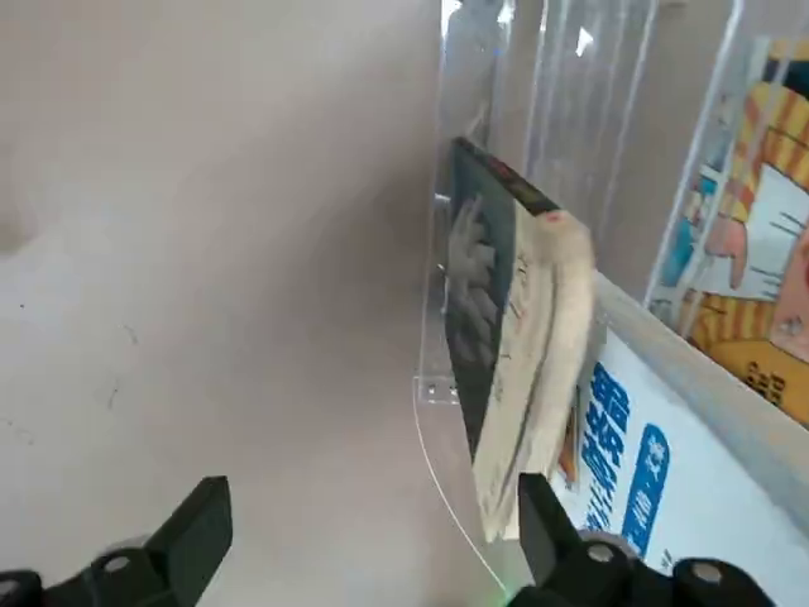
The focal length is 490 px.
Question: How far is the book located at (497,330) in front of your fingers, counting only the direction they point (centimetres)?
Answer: 10.1 centimetres

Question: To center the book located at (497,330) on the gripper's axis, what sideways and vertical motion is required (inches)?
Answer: right: 2.2 inches, then up: 1.2 inches

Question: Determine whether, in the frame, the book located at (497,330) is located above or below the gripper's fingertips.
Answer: above

